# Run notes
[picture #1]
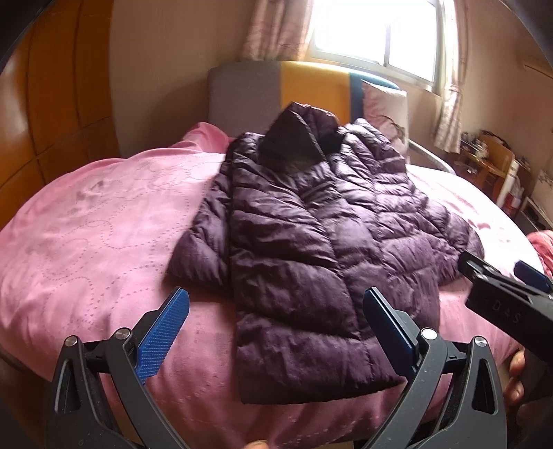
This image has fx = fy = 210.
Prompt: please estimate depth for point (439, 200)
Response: 15.8 inches.

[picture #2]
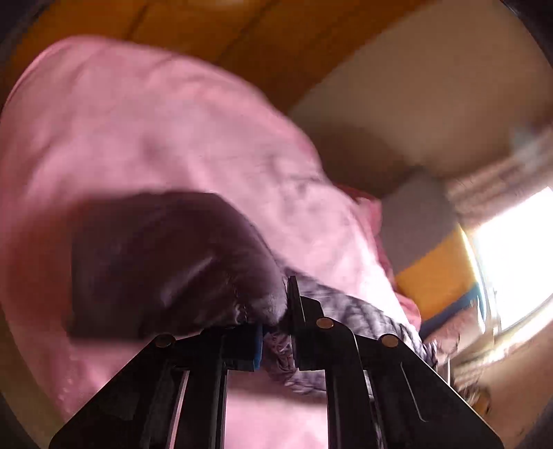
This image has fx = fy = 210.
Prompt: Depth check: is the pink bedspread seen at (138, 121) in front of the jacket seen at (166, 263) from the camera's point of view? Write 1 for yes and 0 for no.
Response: 0

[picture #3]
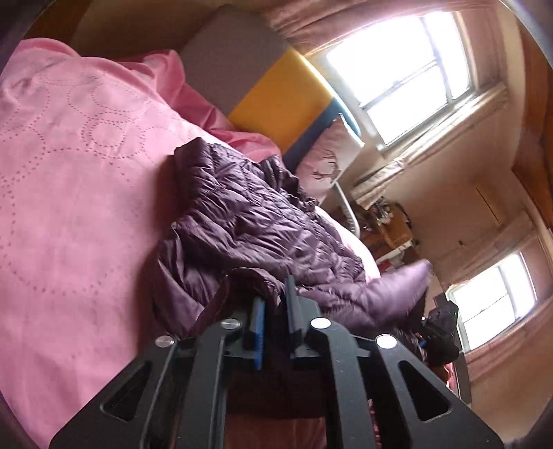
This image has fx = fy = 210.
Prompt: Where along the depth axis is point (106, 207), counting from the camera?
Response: 6.4 inches.

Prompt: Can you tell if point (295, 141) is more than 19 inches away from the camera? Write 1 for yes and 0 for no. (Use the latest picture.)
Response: 1

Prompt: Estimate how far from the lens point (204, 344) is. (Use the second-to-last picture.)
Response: 2.6 inches.

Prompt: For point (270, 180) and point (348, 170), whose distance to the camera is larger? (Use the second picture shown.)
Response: Point (348, 170).

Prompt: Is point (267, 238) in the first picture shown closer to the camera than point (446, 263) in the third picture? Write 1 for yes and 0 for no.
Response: 1

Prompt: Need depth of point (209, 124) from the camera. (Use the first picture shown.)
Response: 33.3 inches.

